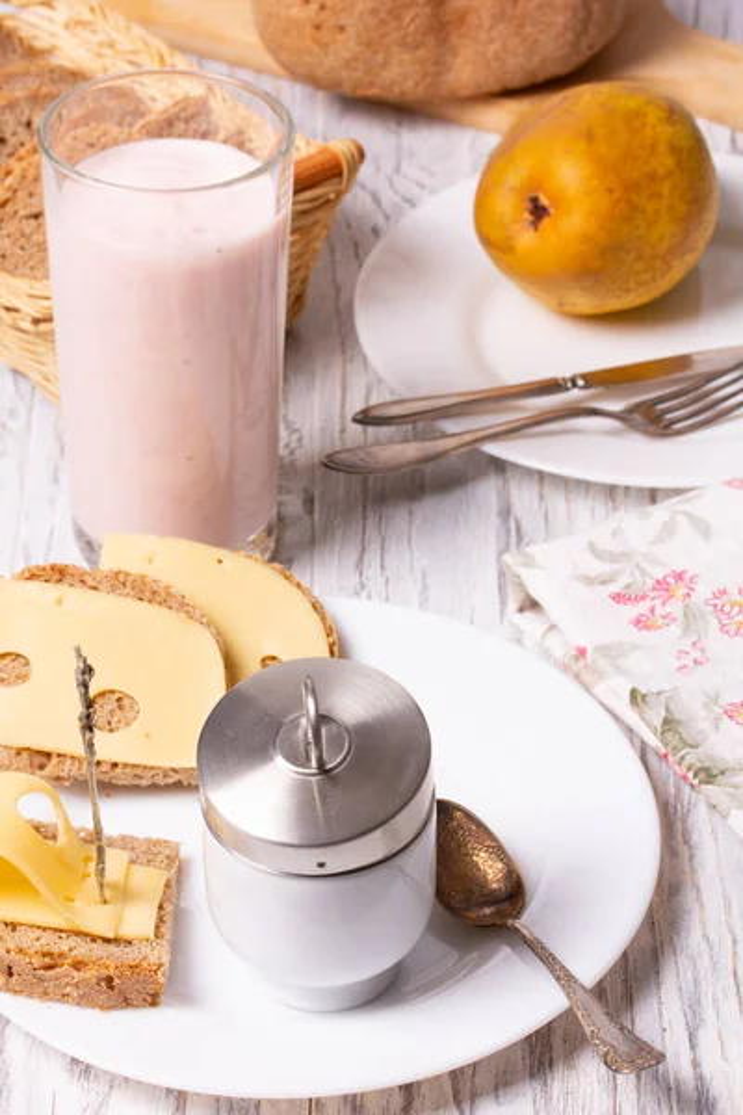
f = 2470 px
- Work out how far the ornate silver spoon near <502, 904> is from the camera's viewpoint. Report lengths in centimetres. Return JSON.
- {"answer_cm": 63.2}
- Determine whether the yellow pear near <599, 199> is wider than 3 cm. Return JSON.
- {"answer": true}
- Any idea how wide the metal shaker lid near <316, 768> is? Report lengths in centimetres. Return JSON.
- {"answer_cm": 5.5}
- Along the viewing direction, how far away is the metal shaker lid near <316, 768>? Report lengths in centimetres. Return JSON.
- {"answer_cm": 58.3}
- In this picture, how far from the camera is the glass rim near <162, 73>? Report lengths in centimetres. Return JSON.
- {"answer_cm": 72.8}
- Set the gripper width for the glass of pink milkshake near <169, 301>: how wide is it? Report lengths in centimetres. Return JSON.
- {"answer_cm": 6.7}
